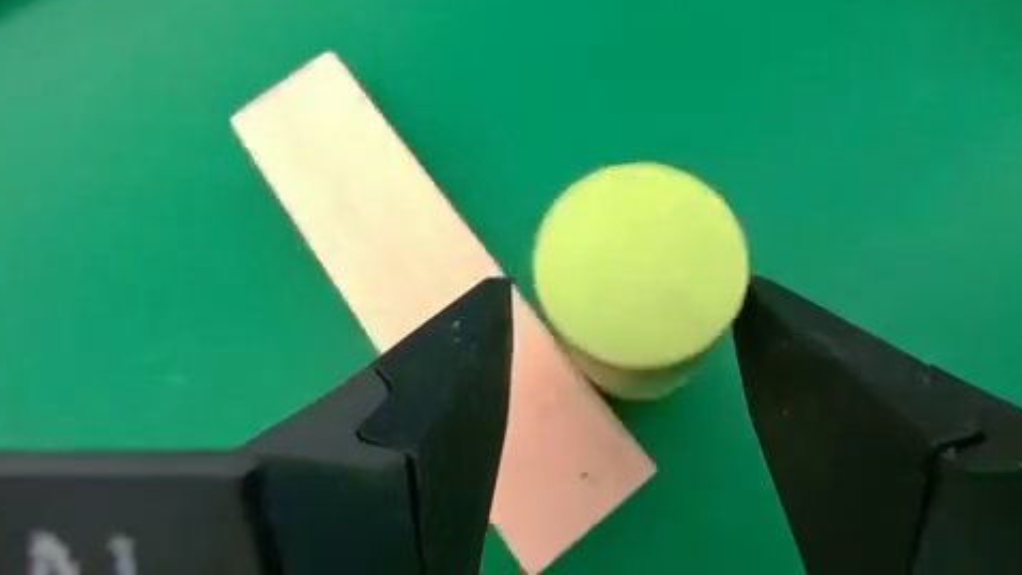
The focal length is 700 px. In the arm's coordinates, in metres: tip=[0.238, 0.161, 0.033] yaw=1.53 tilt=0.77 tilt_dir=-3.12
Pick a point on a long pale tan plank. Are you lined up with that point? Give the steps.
Long pale tan plank: pixel (398, 251)
Going straight down, the gripper lands at: (624, 318)
Error right in the picture: about -0.052 m
Error up in the picture: about 0.029 m
Picture right, in the arm's axes = (cos(yaw), sin(yaw)) = (cos(1.53), sin(1.53)) = (0.041, 0.999)
Picture up, in the arm's axes = (-sin(yaw), cos(yaw)) = (-0.999, 0.041)
Move = error right * picture right + error up * picture up = -0.052 * (0.041, 0.999) + 0.029 * (-0.999, 0.041) = (-0.031, -0.051) m
New position = tip + move = (0.238, 0.161) + (-0.031, -0.051) = (0.207, 0.110) m
Length of the move = sqrt((-0.031)^2 + (-0.051)^2) = 0.060 m
Lined up (within 0.02 m)? 0.060 >= 0.02, so no
